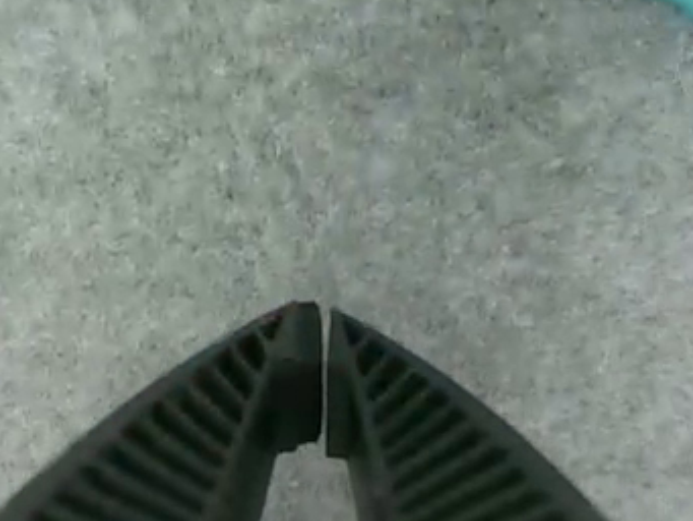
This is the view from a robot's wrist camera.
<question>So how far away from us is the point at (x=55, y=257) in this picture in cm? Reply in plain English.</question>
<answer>Relative to the camera, the point at (x=55, y=257) sits at a depth of 27.2 cm.</answer>
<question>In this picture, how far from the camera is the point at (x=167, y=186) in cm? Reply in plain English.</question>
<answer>In this image, the depth of the point at (x=167, y=186) is roughly 27.4 cm.</answer>
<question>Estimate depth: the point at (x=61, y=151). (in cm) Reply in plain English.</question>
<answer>The depth at the point at (x=61, y=151) is 27.2 cm.</answer>
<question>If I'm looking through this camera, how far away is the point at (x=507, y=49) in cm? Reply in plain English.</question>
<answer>The distance from the camera to the point at (x=507, y=49) is 28.1 cm.</answer>
